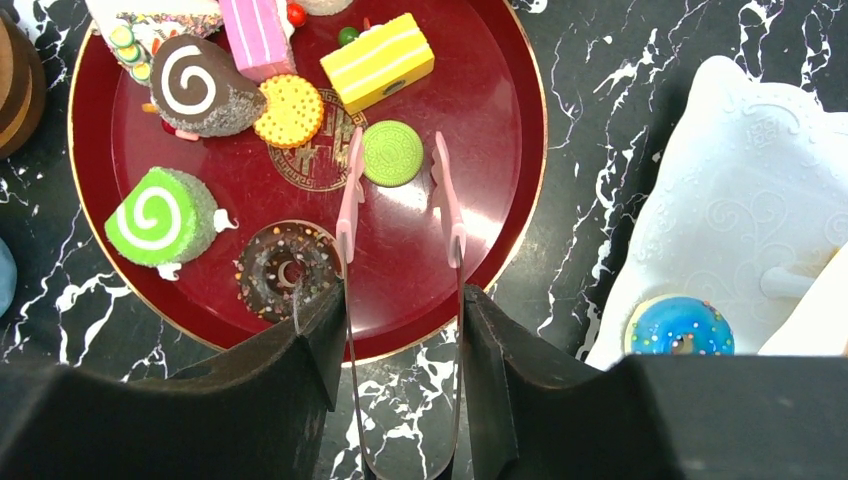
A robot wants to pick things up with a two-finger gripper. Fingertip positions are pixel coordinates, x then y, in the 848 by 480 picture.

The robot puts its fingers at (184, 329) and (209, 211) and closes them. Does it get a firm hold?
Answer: No

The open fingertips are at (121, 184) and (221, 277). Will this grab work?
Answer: Yes

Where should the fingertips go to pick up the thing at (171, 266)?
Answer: [[124, 181], [232, 265]]

